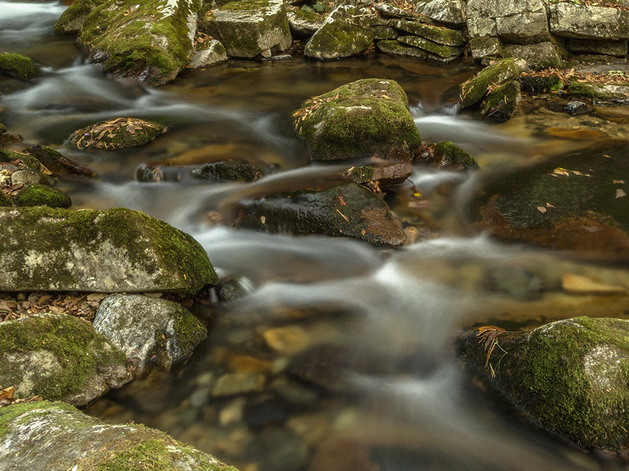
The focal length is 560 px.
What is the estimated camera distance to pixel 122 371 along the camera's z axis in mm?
4367

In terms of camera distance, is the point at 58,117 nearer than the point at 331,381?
No

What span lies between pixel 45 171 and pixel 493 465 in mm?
5883

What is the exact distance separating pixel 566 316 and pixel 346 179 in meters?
3.11

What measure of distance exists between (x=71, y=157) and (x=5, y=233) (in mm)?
3448

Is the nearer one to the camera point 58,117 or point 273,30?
point 58,117

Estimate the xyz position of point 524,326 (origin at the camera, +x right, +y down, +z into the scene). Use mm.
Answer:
(1849, 786, 4723)

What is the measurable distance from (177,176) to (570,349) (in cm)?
552

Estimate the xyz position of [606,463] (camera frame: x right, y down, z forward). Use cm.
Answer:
(188, 145, 344)

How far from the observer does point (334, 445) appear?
13.2 ft

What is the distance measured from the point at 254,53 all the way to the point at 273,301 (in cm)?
775

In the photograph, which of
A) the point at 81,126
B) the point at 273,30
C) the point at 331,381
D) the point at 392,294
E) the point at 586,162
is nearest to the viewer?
the point at 331,381

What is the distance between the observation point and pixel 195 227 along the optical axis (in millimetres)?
6688

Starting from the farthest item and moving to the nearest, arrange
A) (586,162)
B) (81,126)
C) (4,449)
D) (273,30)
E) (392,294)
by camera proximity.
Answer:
(273,30), (81,126), (586,162), (392,294), (4,449)

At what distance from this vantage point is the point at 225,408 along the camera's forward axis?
14.3 ft

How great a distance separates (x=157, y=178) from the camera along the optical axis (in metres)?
7.55

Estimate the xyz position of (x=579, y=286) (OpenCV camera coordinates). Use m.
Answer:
(2.55, 0.49, 5.06)

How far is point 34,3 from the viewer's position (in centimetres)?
1444

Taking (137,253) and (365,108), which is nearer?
(137,253)

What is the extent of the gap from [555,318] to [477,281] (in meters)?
0.92

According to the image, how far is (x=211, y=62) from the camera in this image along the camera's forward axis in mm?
11568

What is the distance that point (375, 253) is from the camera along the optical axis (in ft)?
19.7

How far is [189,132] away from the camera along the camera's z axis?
882 centimetres
